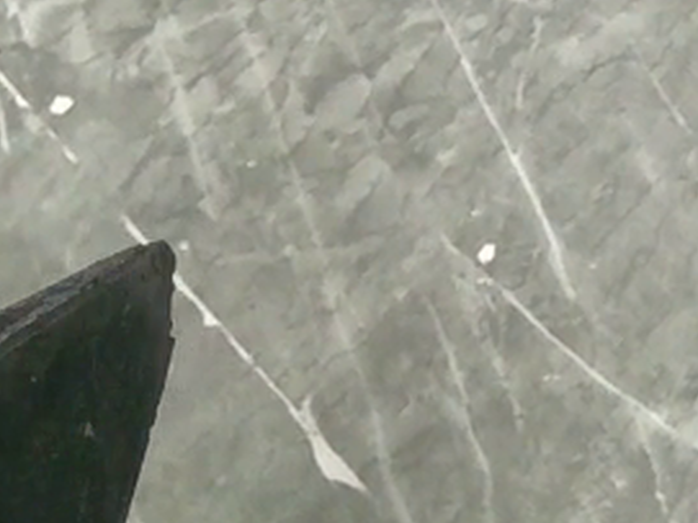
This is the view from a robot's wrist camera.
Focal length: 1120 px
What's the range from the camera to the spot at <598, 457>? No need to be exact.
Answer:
35 cm
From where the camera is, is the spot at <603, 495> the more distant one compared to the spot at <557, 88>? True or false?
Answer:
false
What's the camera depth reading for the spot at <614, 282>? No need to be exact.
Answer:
38 cm
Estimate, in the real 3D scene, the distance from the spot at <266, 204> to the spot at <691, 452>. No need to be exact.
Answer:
16 cm
